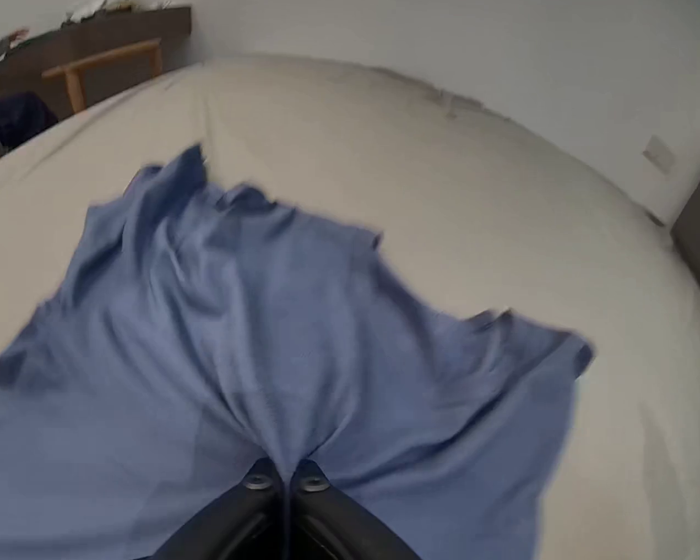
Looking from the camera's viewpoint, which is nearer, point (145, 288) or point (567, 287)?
point (145, 288)

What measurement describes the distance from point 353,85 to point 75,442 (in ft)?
3.025

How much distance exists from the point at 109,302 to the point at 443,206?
1.177ft

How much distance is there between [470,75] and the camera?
965 mm

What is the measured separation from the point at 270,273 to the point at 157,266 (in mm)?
82

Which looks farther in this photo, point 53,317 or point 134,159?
point 134,159

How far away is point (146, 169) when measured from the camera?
279mm

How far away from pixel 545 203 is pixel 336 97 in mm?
470

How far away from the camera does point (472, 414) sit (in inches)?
7.13

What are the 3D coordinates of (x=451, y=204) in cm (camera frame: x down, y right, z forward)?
(-9.6, 13.0, 38.4)

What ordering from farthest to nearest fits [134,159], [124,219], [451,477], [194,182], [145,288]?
[134,159] → [194,182] → [124,219] → [145,288] → [451,477]

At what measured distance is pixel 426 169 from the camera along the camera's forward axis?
1.440ft

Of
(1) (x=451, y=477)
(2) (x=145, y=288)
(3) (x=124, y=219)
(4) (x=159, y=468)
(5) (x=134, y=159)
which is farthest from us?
(5) (x=134, y=159)

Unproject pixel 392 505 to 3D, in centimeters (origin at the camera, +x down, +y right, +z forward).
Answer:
(11.7, 2.8, 13.7)

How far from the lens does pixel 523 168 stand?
23.47 inches

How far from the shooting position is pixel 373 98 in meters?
0.690

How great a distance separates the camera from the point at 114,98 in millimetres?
541

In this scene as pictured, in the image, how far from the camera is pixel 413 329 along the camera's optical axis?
0.217m

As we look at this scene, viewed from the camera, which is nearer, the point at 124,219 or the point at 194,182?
the point at 124,219

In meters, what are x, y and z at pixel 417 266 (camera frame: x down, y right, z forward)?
(-0.013, 0.062, 0.285)

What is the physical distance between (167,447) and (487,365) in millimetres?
213

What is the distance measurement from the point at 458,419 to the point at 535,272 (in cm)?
23.9

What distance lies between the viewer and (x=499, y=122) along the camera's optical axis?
2.878 feet
